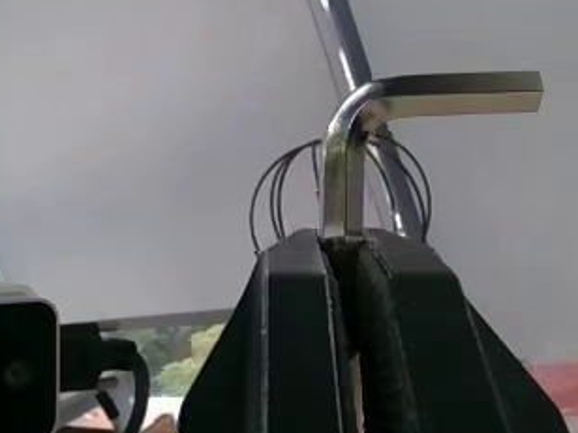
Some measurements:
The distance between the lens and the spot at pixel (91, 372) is 0.213 m.
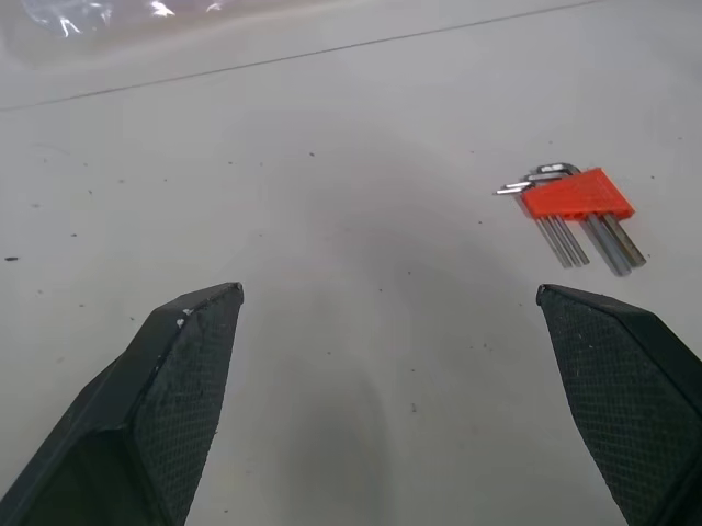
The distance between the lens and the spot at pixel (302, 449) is 0.125 m.
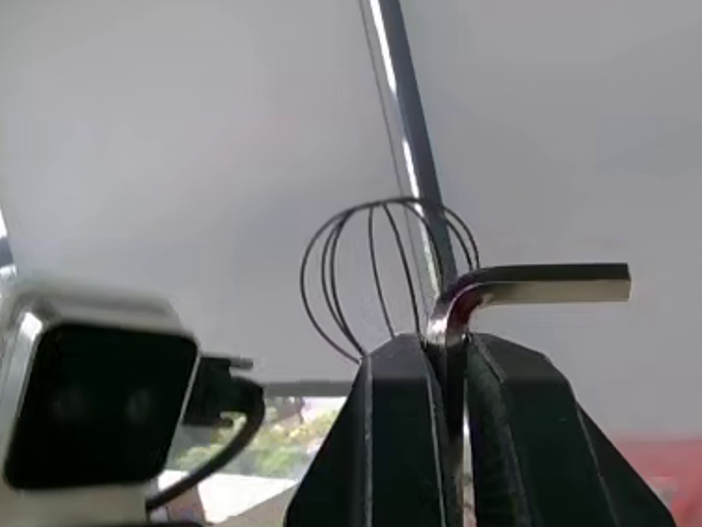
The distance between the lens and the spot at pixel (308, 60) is 1.106 m.
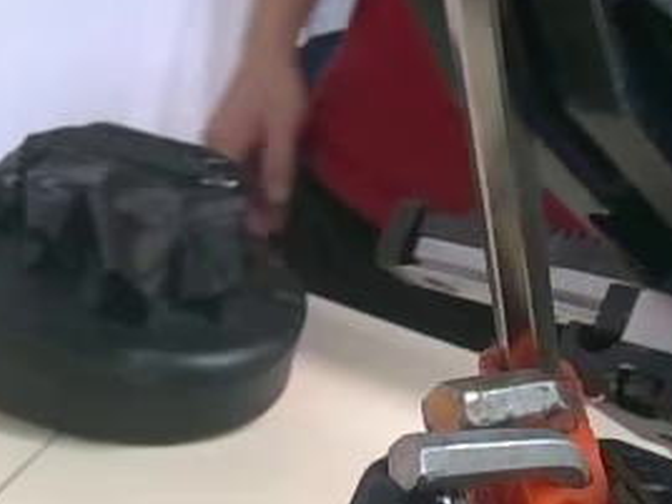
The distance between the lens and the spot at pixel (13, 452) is 0.419 m.
